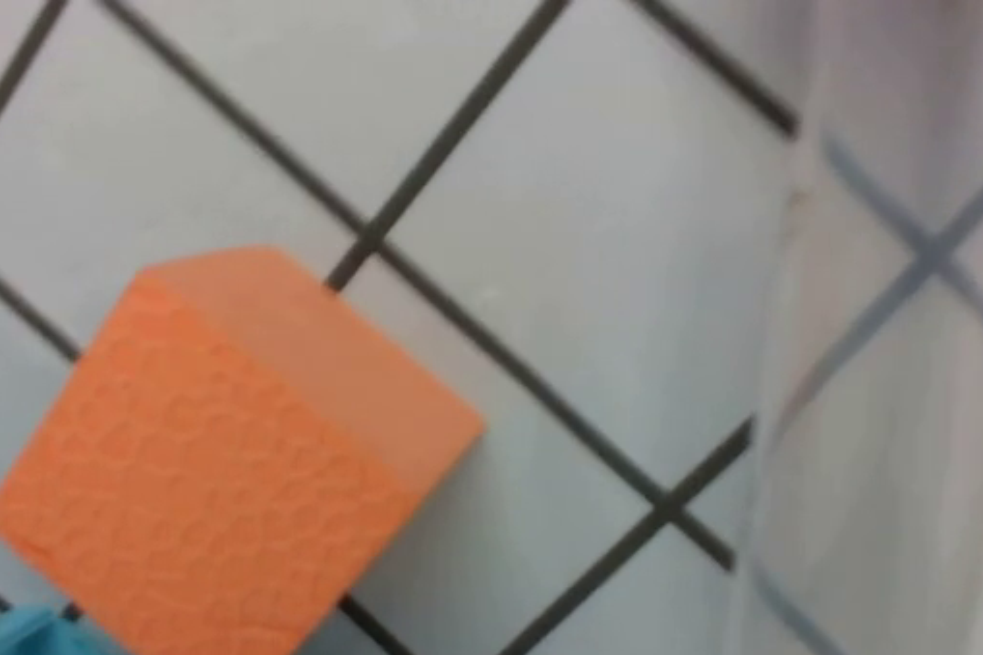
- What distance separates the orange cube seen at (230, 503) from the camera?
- approx. 4.9 inches
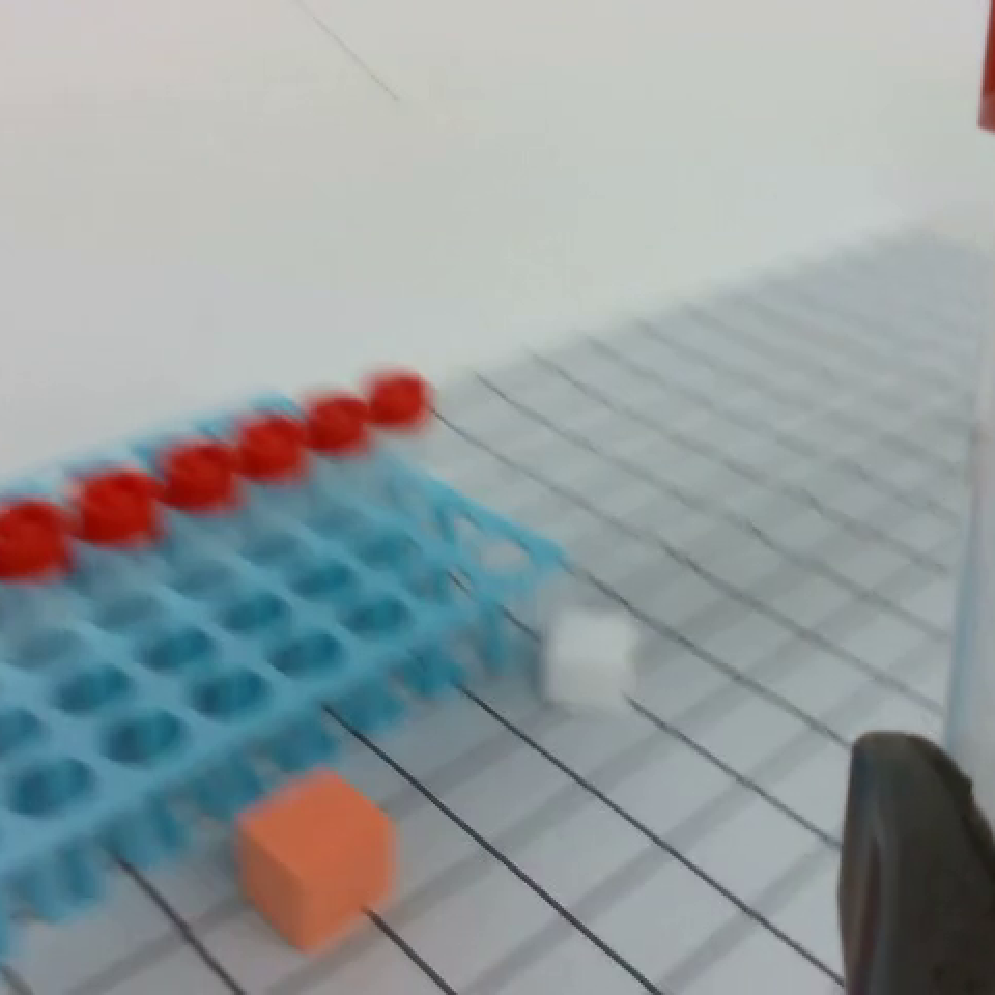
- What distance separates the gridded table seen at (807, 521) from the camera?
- approx. 26.9 inches
